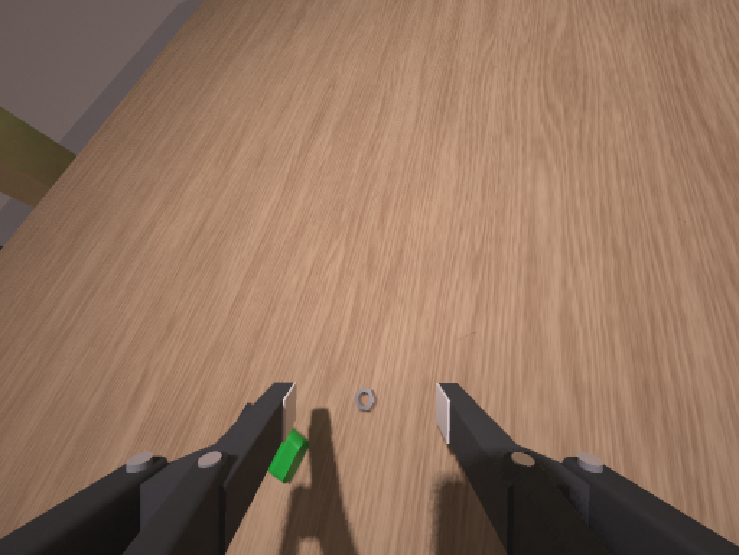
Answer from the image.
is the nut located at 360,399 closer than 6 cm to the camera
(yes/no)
No.

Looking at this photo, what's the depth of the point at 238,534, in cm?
The point at 238,534 sits about 13.3 cm away.

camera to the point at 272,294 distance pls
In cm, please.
It's about 19.0 cm away.

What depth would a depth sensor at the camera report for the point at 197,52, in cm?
Approximately 47.9 cm.

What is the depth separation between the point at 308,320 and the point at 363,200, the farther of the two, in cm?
Approximately 2.7 cm.

